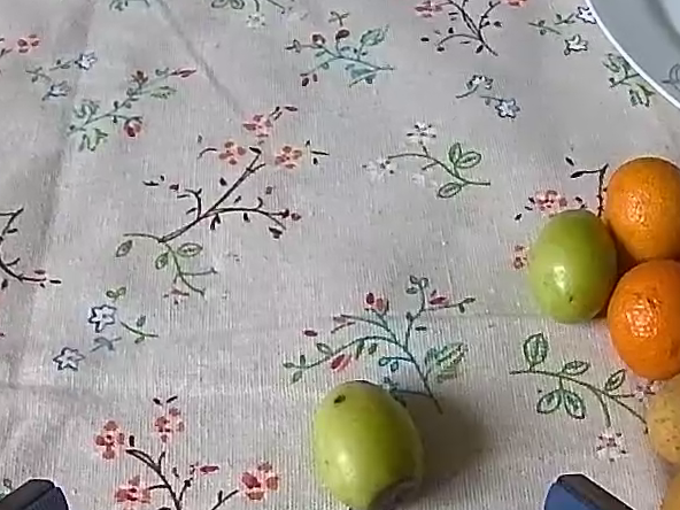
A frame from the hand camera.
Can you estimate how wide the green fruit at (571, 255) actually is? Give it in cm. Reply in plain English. The green fruit at (571, 255) is roughly 2.6 cm across.
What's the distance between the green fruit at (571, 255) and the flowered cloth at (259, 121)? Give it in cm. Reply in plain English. Between the green fruit at (571, 255) and the flowered cloth at (259, 121), the distance is 12.8 cm.
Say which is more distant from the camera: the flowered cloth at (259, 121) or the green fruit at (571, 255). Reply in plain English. Measured from the camera, the farther of the flowered cloth at (259, 121) and the green fruit at (571, 255) is the flowered cloth.
